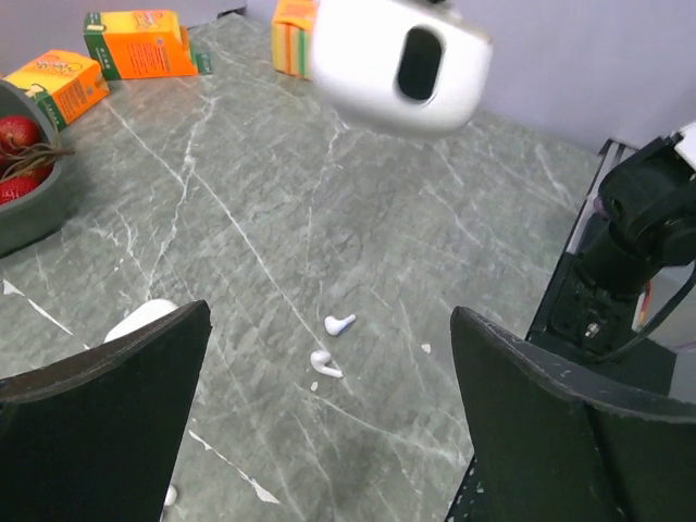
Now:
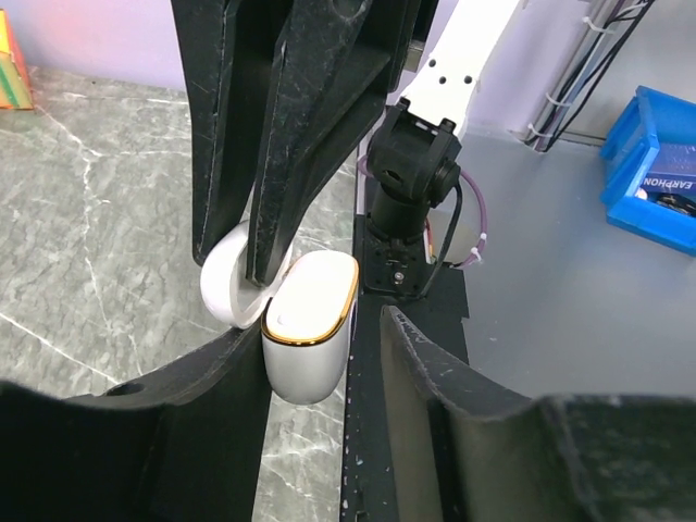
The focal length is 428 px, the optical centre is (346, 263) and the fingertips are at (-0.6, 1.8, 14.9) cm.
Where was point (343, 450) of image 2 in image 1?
[467, 470]
